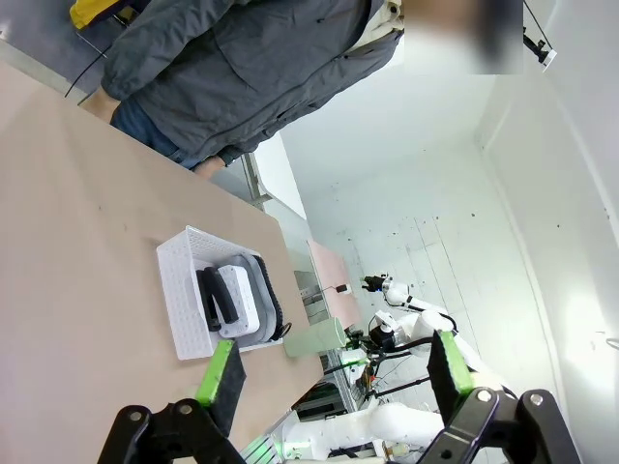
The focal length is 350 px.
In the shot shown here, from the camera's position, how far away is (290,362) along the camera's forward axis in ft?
3.02

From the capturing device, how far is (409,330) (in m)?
1.18

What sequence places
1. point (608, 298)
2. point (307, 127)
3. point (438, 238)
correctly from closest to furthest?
point (608, 298) → point (307, 127) → point (438, 238)

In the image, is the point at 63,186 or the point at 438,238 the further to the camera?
the point at 438,238

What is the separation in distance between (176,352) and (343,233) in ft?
12.35

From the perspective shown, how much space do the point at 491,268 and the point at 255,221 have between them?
10.558 feet

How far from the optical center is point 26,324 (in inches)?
10.77

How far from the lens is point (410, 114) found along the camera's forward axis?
320.8cm

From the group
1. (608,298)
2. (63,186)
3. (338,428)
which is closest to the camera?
(63,186)

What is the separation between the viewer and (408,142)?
3.67 meters

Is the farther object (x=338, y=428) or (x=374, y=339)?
(x=374, y=339)

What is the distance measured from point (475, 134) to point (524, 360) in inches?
101.86

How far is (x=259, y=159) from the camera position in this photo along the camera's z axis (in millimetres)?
1520

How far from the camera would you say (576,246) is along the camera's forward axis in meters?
2.32

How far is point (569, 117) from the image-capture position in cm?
195.2

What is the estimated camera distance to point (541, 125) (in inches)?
92.60

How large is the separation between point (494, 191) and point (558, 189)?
1.18 meters

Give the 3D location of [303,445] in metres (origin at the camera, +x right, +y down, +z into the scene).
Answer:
(-0.019, 0.632, 0.938)

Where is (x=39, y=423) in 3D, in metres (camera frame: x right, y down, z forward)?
(-0.270, 0.187, 0.237)

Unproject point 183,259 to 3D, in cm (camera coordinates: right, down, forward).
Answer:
(-19.8, 3.5, 52.5)

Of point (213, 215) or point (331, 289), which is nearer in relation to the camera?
point (213, 215)

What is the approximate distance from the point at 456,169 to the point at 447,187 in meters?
0.25

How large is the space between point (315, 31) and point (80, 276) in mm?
572
